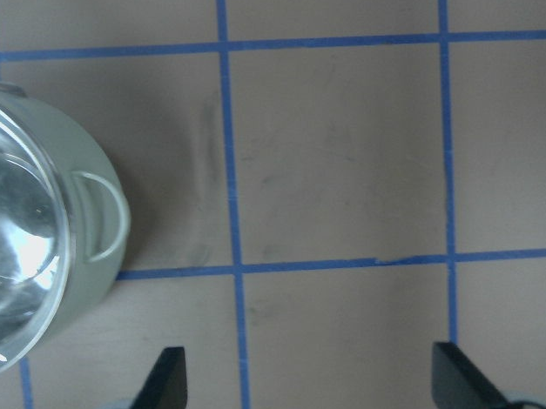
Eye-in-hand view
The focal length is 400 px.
How far do you reckon the surface at 50,278 is from the surface at 414,95? In m, please. Number only.
Answer: 0.415
How far do you reckon the surface at 314,296 is from the surface at 171,217? In m, please. Number only.
Answer: 0.179
How far do you reckon the surface at 225,232 is from the surface at 363,291? In m, please. Number only.
Answer: 0.167
What distance separates the surface at 225,232 from the camera? In m, please. Number only.
Answer: 0.434
Could you check if the surface at 363,291 is closer to the camera than 0.29 meters?
Answer: No.
What's the distance from my viewpoint to the surface at 314,296? In m, please. Number only.
Answer: 0.446
If I'm looking through this camera, how far away is the surface at 414,95? In m, please. Number only.
Answer: 0.430
Is the separation between the surface at 50,278 and the camera under 0.2 meters?
Answer: No.
